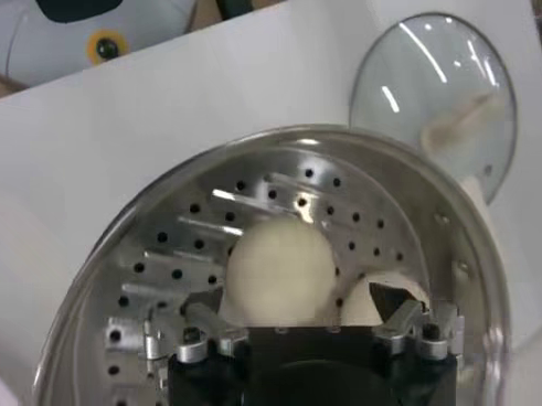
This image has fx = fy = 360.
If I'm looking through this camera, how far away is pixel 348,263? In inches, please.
around 11.5in
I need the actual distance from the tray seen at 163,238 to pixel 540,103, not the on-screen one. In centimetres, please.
around 63.1cm
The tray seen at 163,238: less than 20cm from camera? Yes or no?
no
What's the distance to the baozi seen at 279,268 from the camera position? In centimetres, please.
around 23.3cm
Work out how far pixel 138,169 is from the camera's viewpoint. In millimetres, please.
around 375mm
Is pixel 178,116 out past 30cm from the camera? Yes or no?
yes
